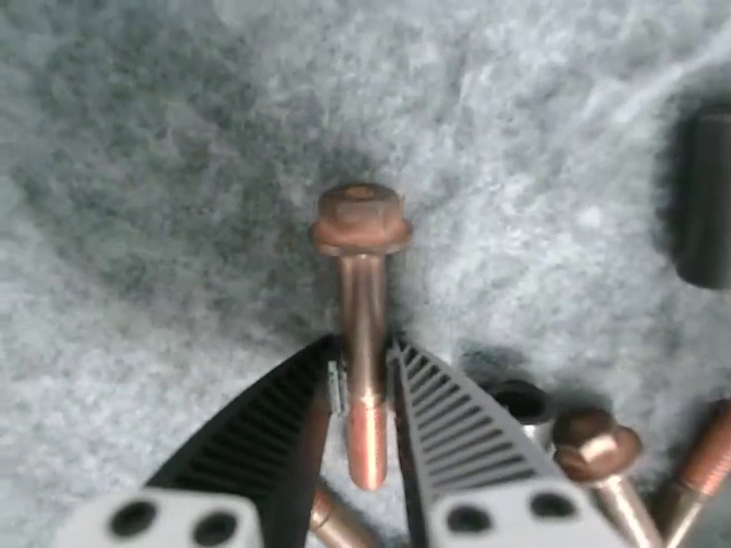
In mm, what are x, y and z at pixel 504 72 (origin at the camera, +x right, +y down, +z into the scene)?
(26, -37, 96)

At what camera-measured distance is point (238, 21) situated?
91 mm

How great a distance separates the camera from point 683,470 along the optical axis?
133 millimetres

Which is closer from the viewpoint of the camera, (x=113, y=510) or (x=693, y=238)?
(x=113, y=510)

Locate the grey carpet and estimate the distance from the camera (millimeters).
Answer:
(137, 171), 100 millimeters

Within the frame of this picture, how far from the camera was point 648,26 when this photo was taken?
9.3cm

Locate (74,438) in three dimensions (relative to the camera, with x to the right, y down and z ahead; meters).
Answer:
(-0.070, 0.040, 0.125)

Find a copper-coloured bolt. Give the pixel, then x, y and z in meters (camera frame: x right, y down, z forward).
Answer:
[363,284], at (0.000, 0.002, 0.107)

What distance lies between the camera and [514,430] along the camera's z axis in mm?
90

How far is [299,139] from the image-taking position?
99 millimetres

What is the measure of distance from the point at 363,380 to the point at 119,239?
2.32 inches

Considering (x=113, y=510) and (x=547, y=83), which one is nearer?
(x=113, y=510)

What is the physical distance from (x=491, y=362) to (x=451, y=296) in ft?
0.066

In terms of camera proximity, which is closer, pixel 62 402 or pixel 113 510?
pixel 113 510

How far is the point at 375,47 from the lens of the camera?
0.094 metres

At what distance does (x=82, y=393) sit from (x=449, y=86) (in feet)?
0.346

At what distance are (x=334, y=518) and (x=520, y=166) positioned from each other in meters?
0.101

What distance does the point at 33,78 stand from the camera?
3.67 inches

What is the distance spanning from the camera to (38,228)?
103mm
